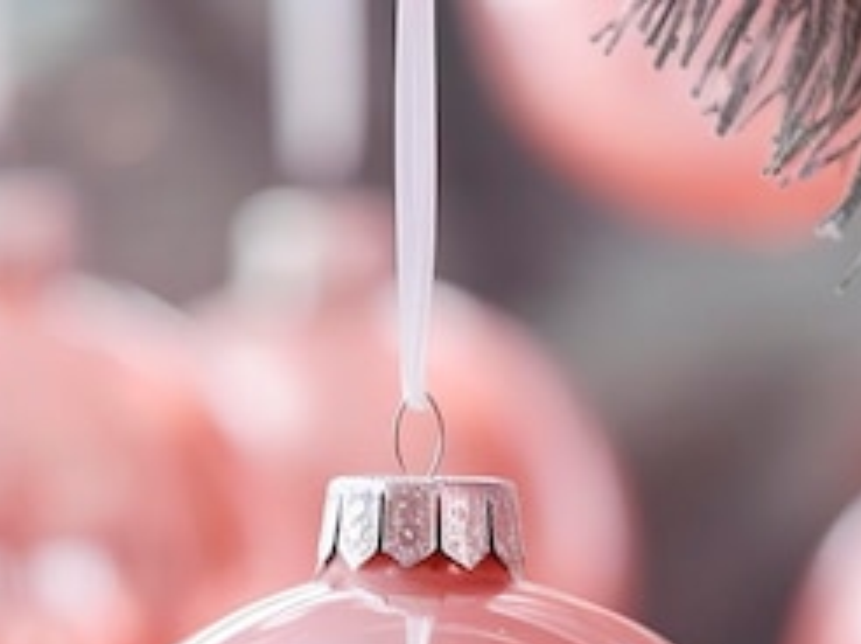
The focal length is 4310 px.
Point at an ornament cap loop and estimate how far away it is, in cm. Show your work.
Position in the image: (421, 519)
Edges: (327, 519), (519, 523)
Size in the image = √((519 - 327)² + (523 - 519)²) = 192 px
True size ≈ 1.9 cm
Depth = focal length × true size / size in the image = 4310 × 1.9 / 192 = 42.7 cm
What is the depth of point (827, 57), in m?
0.435
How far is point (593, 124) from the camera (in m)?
0.638
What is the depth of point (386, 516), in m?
0.433
